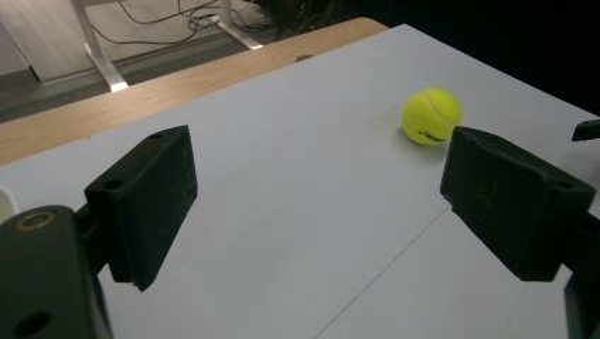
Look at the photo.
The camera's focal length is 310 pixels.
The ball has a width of 2.5 in.
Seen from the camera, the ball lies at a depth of 13.1 in.
